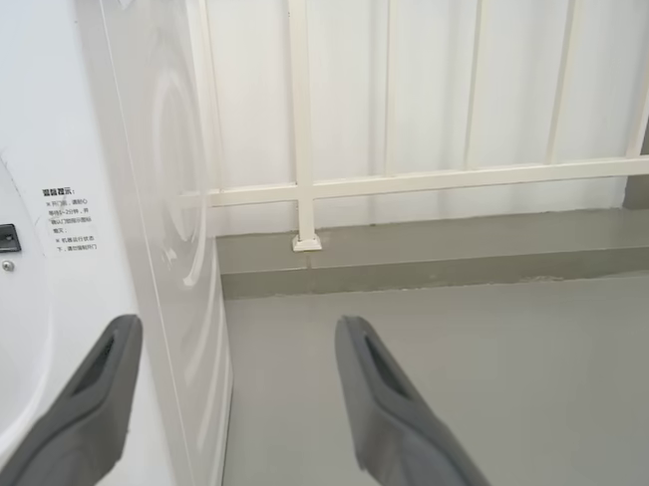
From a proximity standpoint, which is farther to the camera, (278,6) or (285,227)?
(285,227)

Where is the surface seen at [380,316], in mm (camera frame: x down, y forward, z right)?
(174, 1190, 125)

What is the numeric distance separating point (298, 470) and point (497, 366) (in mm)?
466

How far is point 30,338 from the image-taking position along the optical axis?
0.37m

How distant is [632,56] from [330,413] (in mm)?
1193

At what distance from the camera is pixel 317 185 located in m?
1.35

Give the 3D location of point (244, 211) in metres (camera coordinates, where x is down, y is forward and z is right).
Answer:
(-0.095, 1.464, -0.243)

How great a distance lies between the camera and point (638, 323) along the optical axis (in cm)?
114.9

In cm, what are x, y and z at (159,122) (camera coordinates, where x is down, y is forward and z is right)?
(-11.8, 46.8, -16.2)

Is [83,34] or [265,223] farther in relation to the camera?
[265,223]

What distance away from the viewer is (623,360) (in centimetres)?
102.7

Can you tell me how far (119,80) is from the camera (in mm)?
352

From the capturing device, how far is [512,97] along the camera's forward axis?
1.40 meters

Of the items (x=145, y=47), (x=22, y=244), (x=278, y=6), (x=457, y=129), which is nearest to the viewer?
(x=22, y=244)

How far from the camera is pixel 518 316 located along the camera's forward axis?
3.895ft

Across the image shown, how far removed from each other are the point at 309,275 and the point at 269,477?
622 millimetres

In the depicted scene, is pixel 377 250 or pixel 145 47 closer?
pixel 145 47

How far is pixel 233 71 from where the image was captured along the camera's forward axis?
1.31m

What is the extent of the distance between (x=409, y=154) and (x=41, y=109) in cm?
122.3

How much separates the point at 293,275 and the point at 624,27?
39.64 inches

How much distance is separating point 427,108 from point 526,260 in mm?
467

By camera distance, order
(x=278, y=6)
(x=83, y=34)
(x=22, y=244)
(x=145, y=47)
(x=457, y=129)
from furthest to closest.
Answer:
(x=457, y=129)
(x=278, y=6)
(x=145, y=47)
(x=22, y=244)
(x=83, y=34)

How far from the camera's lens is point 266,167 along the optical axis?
140.6cm
